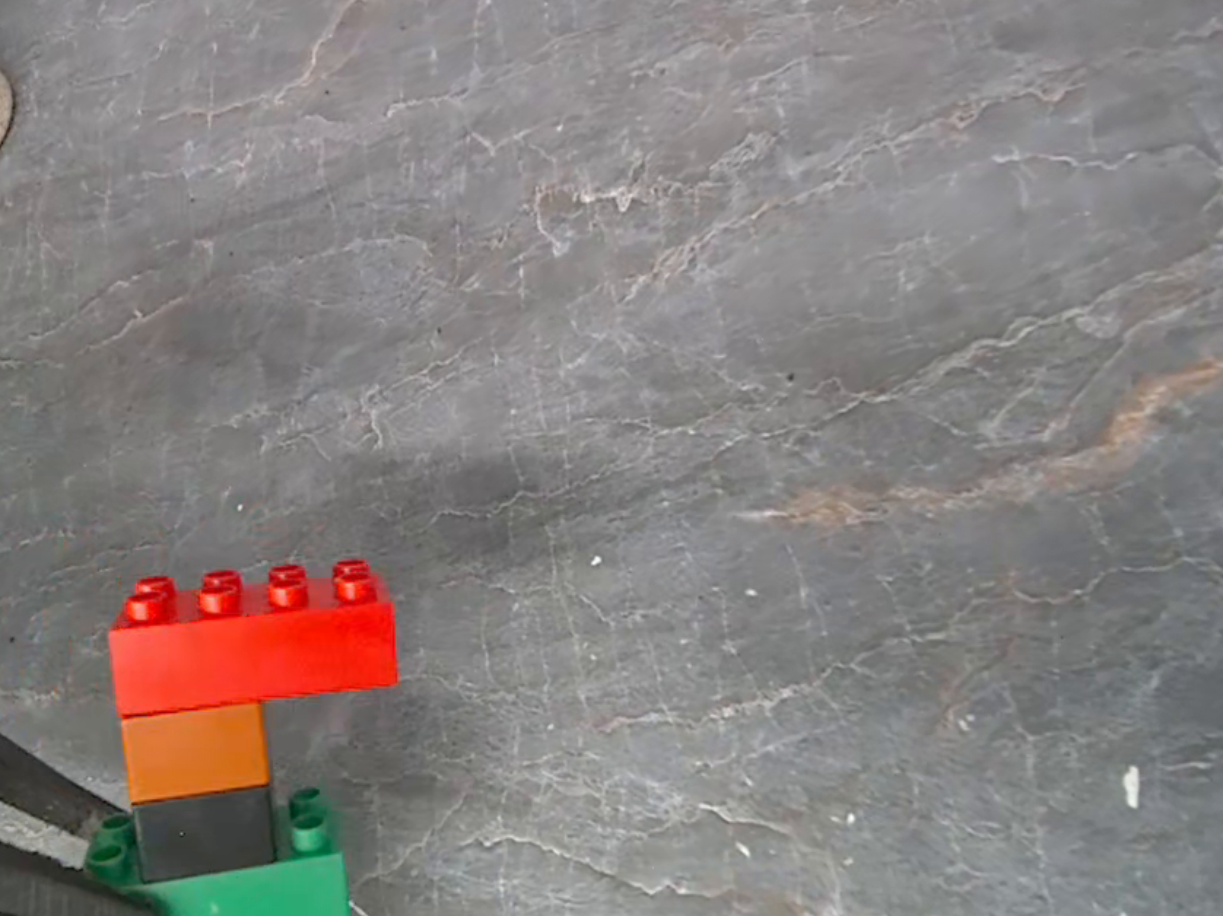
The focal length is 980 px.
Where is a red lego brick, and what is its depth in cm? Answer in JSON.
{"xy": [197, 654], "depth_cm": 22.9}
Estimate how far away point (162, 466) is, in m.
0.38
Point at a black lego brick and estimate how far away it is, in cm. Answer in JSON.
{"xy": [197, 836], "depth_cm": 23.5}
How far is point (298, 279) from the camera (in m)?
0.38
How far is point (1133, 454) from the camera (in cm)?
25.0
